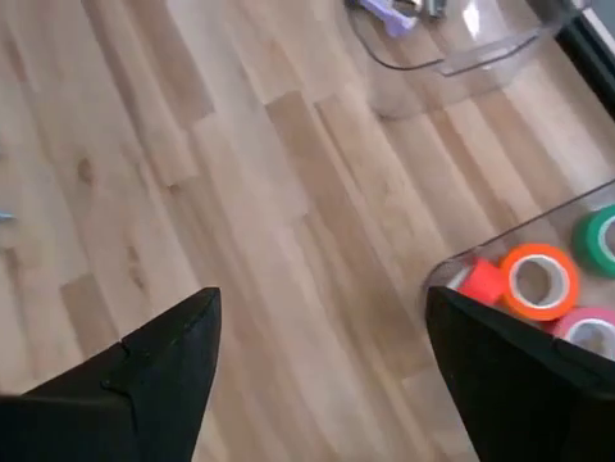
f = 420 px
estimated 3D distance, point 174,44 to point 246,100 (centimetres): 10.7
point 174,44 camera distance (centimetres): 43.8
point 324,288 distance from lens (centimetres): 37.9
